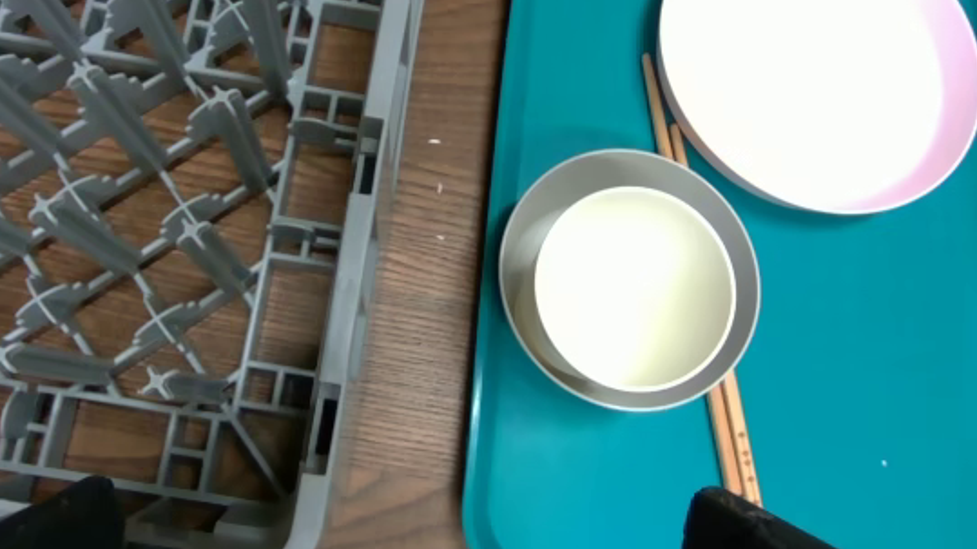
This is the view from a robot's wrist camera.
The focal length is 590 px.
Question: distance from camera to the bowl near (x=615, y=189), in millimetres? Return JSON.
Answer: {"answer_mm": 222}

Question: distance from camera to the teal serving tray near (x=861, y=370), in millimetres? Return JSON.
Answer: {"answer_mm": 313}

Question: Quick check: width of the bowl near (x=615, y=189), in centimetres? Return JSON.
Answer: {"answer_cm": 12.0}

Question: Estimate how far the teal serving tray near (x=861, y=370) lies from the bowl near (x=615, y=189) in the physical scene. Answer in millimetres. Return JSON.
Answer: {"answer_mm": 205}

